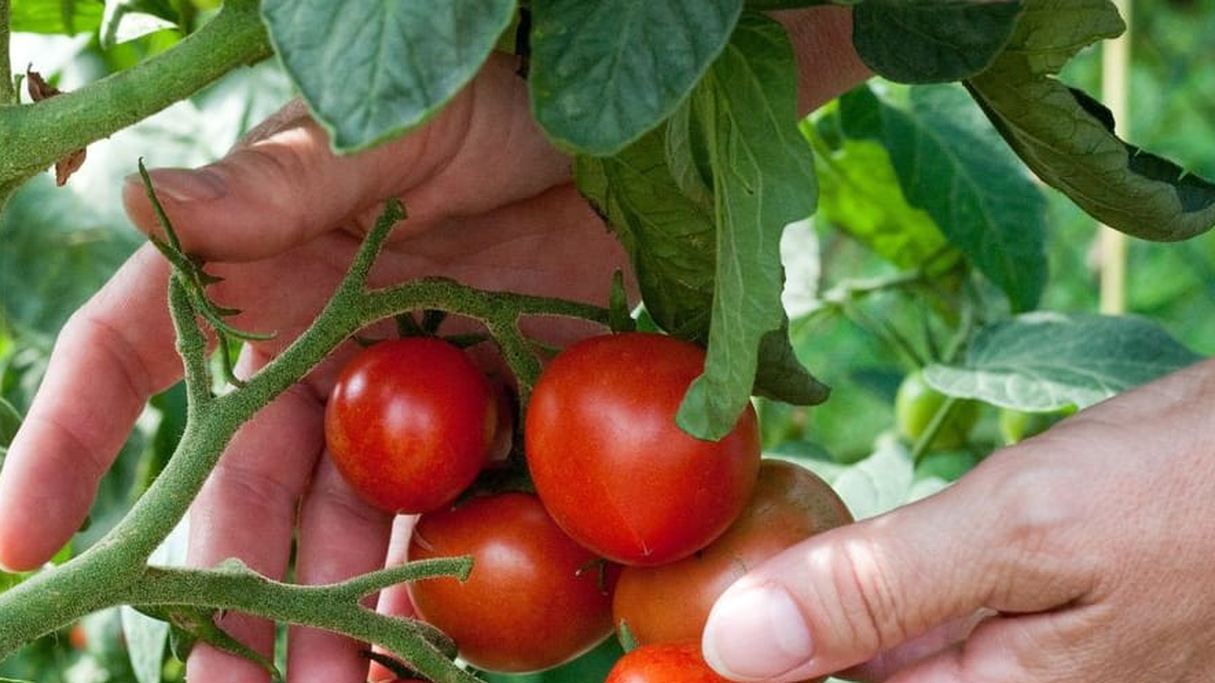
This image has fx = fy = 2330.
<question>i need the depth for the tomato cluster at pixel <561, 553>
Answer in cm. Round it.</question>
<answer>41</answer>
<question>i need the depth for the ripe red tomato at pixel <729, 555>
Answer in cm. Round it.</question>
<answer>39</answer>
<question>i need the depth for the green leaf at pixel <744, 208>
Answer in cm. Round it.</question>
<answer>32</answer>
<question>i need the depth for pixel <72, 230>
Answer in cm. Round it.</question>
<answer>52</answer>
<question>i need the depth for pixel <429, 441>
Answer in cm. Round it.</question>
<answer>40</answer>
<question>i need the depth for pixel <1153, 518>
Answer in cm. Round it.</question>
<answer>36</answer>
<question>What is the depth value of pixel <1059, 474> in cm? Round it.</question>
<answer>36</answer>
